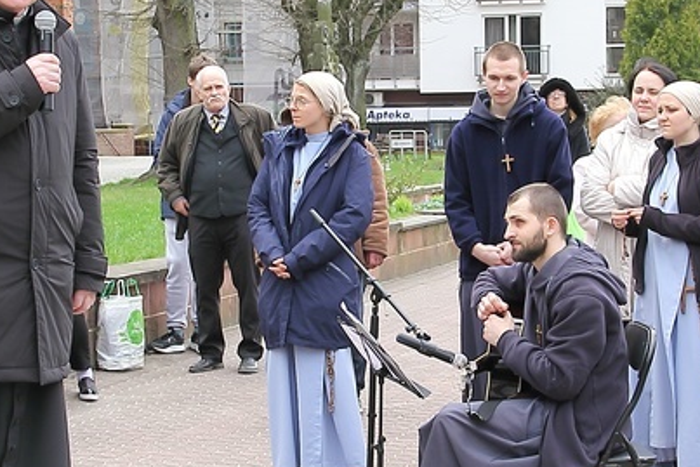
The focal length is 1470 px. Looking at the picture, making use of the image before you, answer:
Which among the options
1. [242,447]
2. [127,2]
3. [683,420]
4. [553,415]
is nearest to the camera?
[553,415]

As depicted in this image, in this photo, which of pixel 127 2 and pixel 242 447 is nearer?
pixel 242 447

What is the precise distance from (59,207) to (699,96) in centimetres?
368

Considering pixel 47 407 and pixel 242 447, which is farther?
pixel 242 447

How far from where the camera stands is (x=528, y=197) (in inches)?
244

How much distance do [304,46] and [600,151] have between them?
29436mm

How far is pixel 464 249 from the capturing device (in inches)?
310

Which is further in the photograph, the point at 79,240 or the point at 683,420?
the point at 683,420

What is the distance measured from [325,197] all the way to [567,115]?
4.08 metres

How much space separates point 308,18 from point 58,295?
34040 millimetres

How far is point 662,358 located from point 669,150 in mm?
1057

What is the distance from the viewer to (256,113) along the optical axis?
11702 millimetres

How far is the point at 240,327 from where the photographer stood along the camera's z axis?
1209 cm

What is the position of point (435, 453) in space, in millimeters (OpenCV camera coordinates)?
(350, 908, 6057)

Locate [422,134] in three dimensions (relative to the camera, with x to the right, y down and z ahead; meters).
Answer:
(2.96, -4.02, 59.71)

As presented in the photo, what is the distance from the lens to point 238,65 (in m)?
61.7

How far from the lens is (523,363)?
5889mm

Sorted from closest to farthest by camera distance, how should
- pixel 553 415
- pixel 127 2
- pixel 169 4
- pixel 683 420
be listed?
pixel 553 415 → pixel 683 420 → pixel 169 4 → pixel 127 2

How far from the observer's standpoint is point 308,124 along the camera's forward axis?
7.45m

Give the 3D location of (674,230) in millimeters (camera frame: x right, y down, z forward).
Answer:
(1559, -17, 7014)

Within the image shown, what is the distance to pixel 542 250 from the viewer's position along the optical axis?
6.18 meters

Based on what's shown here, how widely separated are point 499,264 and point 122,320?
4627mm

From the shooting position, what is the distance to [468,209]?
26.3 ft
